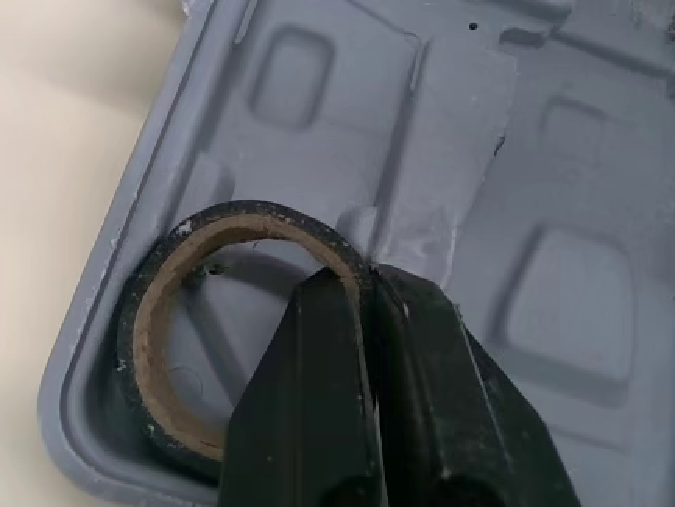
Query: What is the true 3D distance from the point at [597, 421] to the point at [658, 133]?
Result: Roughly 6.5 cm
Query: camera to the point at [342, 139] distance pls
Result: Roughly 11.8 cm
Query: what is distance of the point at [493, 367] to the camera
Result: Roughly 7.3 cm
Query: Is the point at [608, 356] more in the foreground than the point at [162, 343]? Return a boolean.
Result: False
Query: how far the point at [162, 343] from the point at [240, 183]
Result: Roughly 3.2 cm
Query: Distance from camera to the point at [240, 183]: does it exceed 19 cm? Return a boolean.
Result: False
